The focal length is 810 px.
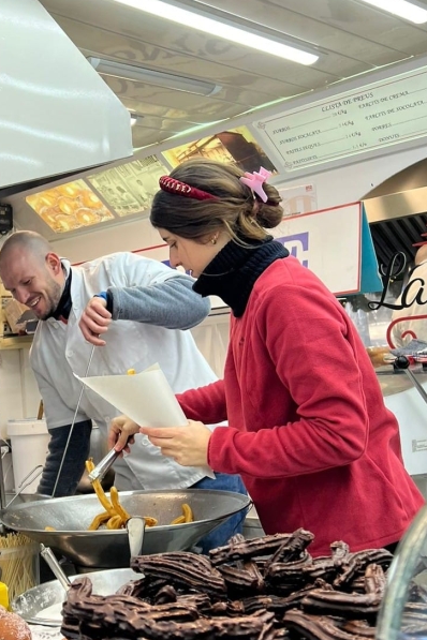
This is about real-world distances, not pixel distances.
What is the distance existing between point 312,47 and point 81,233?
2.54 m

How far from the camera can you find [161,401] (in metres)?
1.59

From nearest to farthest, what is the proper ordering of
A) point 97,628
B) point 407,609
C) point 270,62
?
point 407,609 → point 97,628 → point 270,62

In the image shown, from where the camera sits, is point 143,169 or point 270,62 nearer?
point 270,62

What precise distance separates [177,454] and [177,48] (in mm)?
2313

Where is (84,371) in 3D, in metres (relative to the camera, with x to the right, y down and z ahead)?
(-0.42, 0.17, 2.59)

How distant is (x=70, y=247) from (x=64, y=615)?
5202mm

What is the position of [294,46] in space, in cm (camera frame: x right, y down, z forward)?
(34, -116, 347)

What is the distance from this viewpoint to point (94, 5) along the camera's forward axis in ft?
9.78

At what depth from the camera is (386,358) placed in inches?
130

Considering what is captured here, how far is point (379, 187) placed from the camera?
13.2ft

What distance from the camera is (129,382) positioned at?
1.55 meters

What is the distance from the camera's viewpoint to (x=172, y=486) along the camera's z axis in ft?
8.14

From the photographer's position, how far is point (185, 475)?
97.8 inches

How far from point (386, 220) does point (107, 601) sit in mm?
3525

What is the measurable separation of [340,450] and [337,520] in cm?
20

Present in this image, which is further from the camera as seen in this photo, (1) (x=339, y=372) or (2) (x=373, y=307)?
(2) (x=373, y=307)

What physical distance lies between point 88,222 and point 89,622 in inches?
194

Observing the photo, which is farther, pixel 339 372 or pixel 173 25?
pixel 173 25

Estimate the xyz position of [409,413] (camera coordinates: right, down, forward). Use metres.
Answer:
(0.81, 0.39, 3.42)

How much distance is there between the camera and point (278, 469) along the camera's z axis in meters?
1.43

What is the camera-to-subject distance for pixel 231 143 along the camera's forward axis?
4.46 m

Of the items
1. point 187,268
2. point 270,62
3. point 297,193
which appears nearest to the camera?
point 187,268
